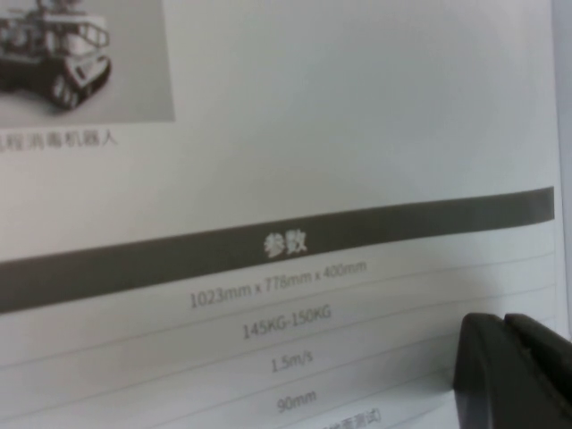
[request] What's the camera depth reading for the printed table at pixel 294,294? I need it in centimetres. Leave out the unit.
[reply] 11.5
[request] Can you tell how far the spot at 222,301 is from the camera? I need it in centimetres. Leave out the unit.
[reply] 10.9
[request] Is the spot at 375,408 farther from the camera than the spot at 492,331, or is it the other way around?
[reply] spot at 375,408
[request] Could you estimate how far the spot at 253,199 is from the camera? I need it in centimetres. Leave out the unit.
[reply] 11.2
[request] Could you estimate how far the spot at 285,168 is from the camera? I need it in centimetres. Leave out the unit.
[reply] 11.5
[request] Quick one: depth of the spot at 448,238? I need it in centimetres. Leave out the unit.
[reply] 13.4
[request] Say the depth of the spot at 176,411. I need it in centimetres. Leave out the unit.
[reply] 10.4
[request] Distance, the printed table at pixel 294,294 to the spot at 375,408? I need it in centimetres. Leave out the unit.
[reply] 3.4
